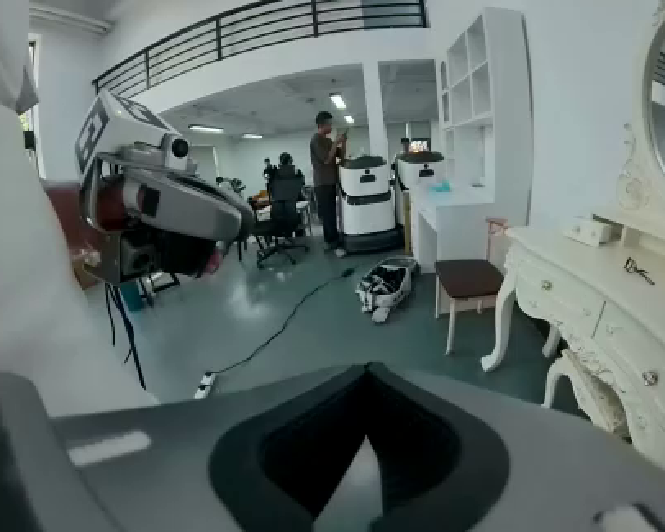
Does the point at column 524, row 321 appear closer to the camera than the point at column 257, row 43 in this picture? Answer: yes
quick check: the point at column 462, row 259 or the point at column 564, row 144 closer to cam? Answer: the point at column 564, row 144
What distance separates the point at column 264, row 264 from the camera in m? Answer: approx. 3.16 m
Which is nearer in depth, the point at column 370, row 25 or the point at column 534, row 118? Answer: the point at column 534, row 118
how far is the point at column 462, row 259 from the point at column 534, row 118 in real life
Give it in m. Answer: approx. 1.01 m
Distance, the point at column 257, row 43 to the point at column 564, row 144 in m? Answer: approx. 4.34 m
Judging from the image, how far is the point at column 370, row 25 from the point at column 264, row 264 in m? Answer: approx. 3.81 m
